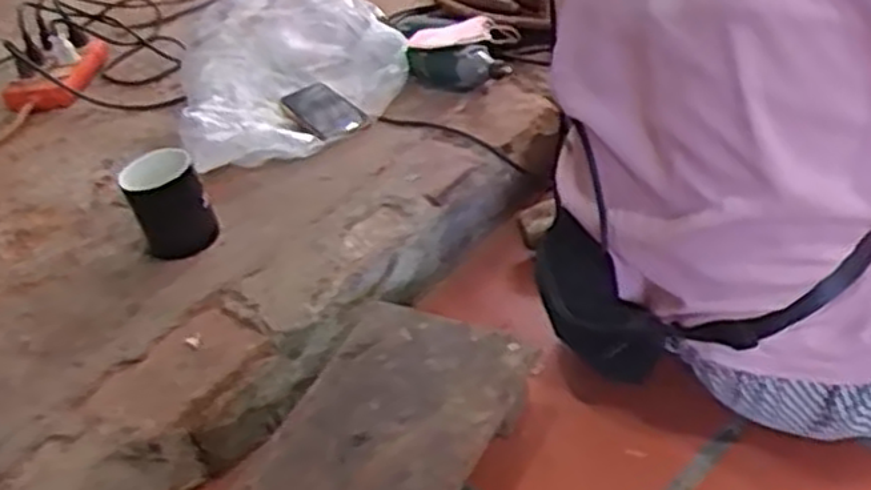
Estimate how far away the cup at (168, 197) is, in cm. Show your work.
Edges: (146, 153), (191, 256)
Real size ≈ 12.5 cm
Size in the image = √((191 − 146)² + (256 − 153)²) = 112 px
Focal length ≈ 900 px
Depth = focal length × real size ÷ size in the image = 900 × 12.5 ÷ 112 = 100.4 cm
